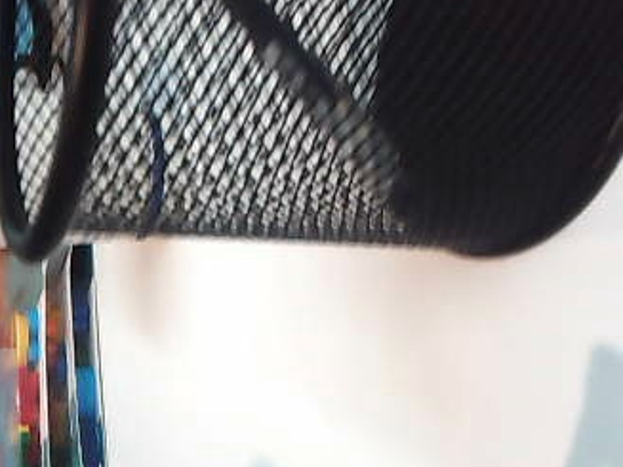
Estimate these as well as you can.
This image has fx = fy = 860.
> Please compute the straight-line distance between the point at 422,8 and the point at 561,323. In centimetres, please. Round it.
That's roughly 7 centimetres.
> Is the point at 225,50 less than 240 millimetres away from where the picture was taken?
yes
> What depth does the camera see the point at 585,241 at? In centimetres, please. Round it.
The point at 585,241 sits about 16 centimetres away.
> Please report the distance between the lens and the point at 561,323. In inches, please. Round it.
It's about 7 inches away.
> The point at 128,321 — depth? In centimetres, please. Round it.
Roughly 42 centimetres.
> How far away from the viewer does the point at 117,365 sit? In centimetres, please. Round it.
The camera is 44 centimetres from the point at 117,365.
